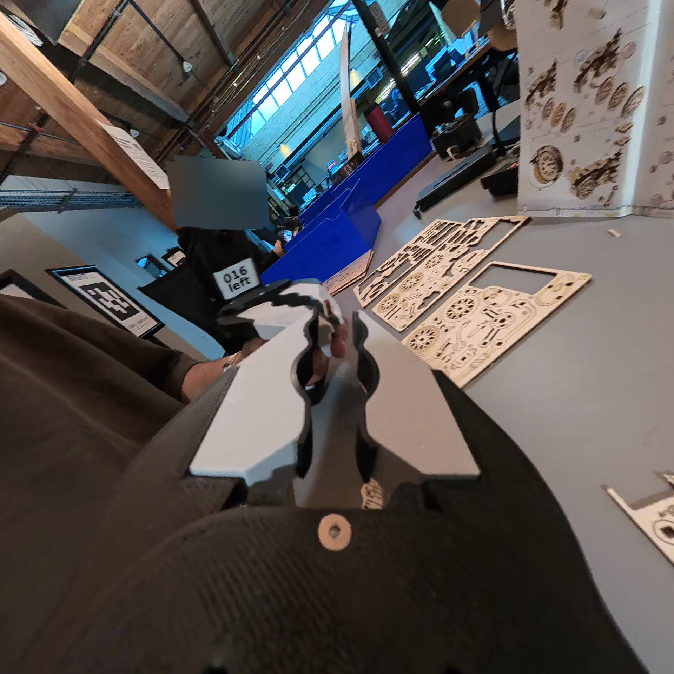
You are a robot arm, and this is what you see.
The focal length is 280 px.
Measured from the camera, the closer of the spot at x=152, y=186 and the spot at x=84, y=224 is the spot at x=152, y=186.
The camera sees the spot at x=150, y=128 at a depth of sixteen feet.
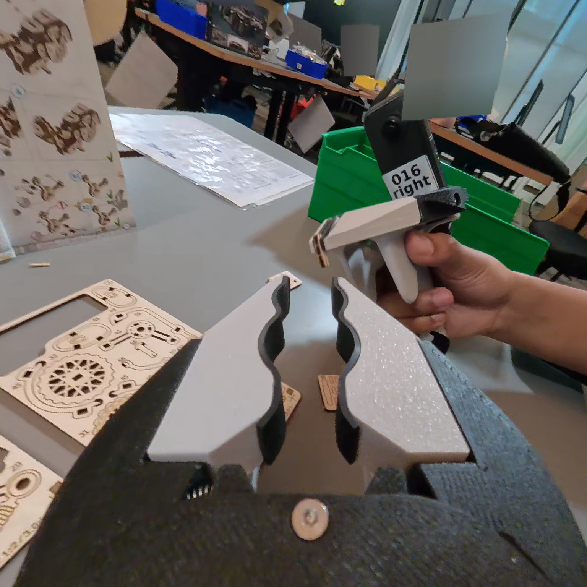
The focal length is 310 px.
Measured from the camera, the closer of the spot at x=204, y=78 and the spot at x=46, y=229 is the spot at x=46, y=229.
